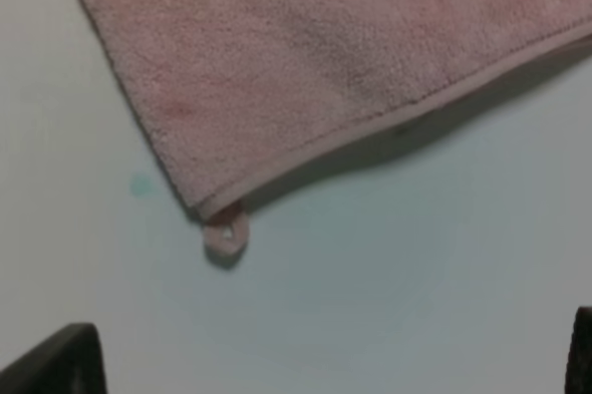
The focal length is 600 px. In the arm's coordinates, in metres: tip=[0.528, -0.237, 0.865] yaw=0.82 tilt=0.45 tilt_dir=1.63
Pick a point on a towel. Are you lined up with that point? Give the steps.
Towel: at (257, 64)
Going straight down, the gripper lands at: (227, 257)
Gap right in the image ≈ 0.012 m
Gap up in the image ≈ 0.075 m
Image right, in the arm's axes = (cos(yaw), sin(yaw)) = (cos(0.82), sin(0.82)) = (0.682, 0.731)
Image up, in the arm's axes = (-sin(yaw), cos(yaw)) = (-0.731, 0.682)
Move = gap right · image right + gap up · image up = 0.012 · (0.682, 0.731) + 0.075 · (-0.731, 0.682) = (-0.047, 0.060) m
New position = tip + move = (0.528, -0.237) + (-0.047, 0.060) = (0.481, -0.177) m
Length of the move = √((-0.047)² + 0.060²) = 0.076 m
Lined up (within 0.02 m)? 0.076 ≥ 0.02, so no
